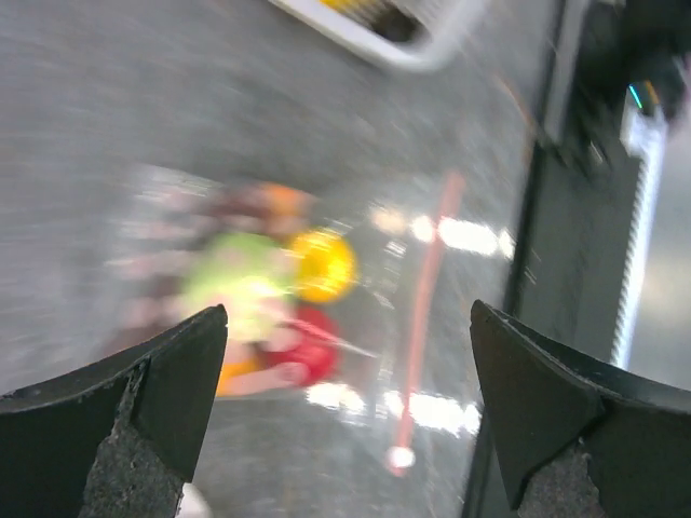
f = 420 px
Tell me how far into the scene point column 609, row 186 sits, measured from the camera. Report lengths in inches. Its depth is about 18.4 in.
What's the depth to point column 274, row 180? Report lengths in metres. It's about 0.458 m away.
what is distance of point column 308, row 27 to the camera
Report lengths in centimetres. About 47.0 cm.
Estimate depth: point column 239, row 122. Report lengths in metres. It's roughly 0.460 m from the lens.
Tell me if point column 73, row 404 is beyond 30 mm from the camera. yes
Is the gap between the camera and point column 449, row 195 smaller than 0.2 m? no
